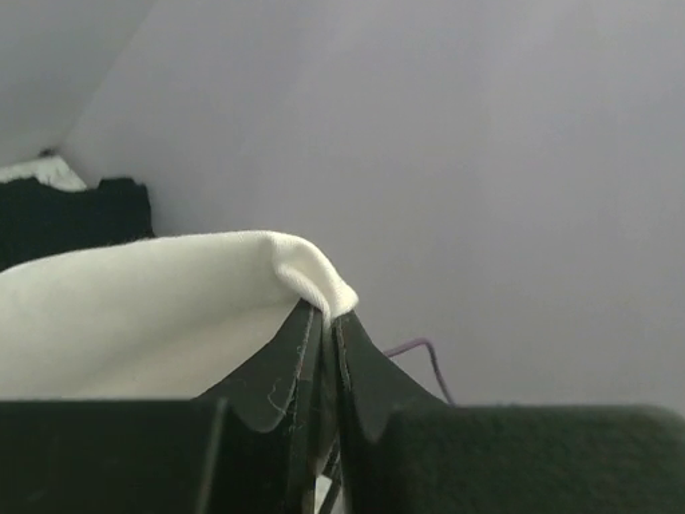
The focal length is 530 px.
Looking through the camera, the surface at 165,78 is about 0.794 m away.
The depth of the surface at 66,375 is 0.168 m.
The surface at 101,39 has a depth from the camera of 0.734 m.
Between the surface at 574,158 and the surface at 577,293, the distance is 0.186 m.
The estimated depth of the surface at 51,358 from the camera is 0.165 m.
distance from the surface at 51,358 to the surface at 165,78 is roughly 0.722 m
distance from the surface at 101,39 to the surface at 66,375 is roughly 0.714 m
